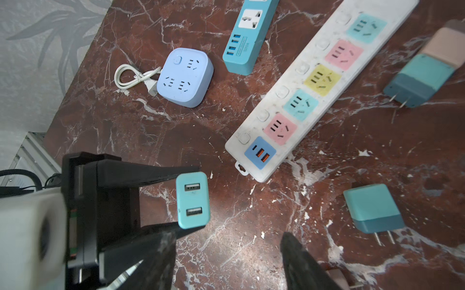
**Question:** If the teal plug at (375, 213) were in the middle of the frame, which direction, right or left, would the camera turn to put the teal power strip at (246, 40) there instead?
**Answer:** Left

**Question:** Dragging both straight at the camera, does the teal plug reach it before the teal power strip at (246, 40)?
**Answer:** Yes

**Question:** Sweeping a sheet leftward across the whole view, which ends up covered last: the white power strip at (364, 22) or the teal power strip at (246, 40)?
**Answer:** The teal power strip

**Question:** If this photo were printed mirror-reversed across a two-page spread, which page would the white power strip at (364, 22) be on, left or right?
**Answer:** Left

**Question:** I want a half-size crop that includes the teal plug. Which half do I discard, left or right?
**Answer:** Left

